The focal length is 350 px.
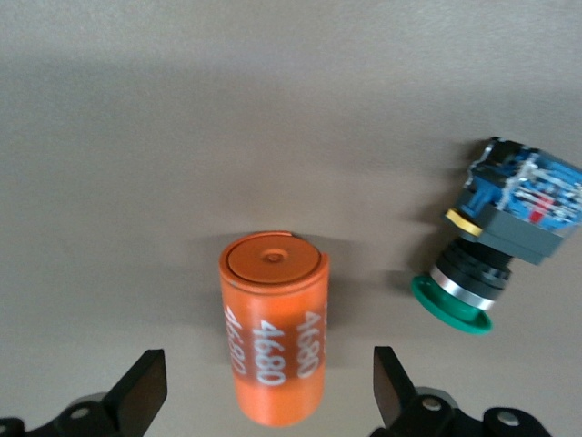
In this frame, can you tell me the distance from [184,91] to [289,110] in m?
0.042

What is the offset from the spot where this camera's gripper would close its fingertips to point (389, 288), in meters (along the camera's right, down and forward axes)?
(0.059, -0.029, 0.016)

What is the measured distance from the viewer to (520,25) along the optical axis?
0.420 ft

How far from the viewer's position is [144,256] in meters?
0.170

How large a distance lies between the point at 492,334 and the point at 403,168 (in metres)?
0.114

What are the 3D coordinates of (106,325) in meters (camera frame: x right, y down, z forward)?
(-0.101, 0.055, 0.188)

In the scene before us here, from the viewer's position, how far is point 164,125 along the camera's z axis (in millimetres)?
142

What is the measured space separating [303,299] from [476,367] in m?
0.136

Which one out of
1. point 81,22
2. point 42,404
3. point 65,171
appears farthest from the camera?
point 42,404

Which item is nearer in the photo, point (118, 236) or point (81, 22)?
point (81, 22)

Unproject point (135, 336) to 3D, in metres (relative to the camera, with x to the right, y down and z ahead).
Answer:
(-0.087, 0.062, 0.192)

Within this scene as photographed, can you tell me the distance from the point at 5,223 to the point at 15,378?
0.345 ft

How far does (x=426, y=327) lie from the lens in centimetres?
19.1

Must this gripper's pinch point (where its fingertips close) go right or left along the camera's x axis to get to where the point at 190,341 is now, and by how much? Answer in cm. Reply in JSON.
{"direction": "left", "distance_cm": 4.7}

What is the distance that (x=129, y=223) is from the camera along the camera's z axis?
0.530 ft

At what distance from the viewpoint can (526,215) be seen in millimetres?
132

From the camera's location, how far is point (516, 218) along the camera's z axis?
0.132 m

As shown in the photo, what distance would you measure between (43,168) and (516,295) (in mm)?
235

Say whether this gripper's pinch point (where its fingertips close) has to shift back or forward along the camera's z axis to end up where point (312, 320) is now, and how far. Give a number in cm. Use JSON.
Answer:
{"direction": "back", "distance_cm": 2.1}

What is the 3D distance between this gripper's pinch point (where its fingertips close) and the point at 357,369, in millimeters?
67

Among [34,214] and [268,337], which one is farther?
[34,214]

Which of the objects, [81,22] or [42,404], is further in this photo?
[42,404]

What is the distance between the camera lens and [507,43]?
131 millimetres

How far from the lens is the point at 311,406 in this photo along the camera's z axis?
16.3 cm

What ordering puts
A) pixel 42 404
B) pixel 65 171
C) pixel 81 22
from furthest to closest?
1. pixel 42 404
2. pixel 65 171
3. pixel 81 22

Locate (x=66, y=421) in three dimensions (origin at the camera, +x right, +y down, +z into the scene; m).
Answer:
(-0.064, 0.057, 0.099)

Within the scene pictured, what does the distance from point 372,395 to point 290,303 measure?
0.121 metres
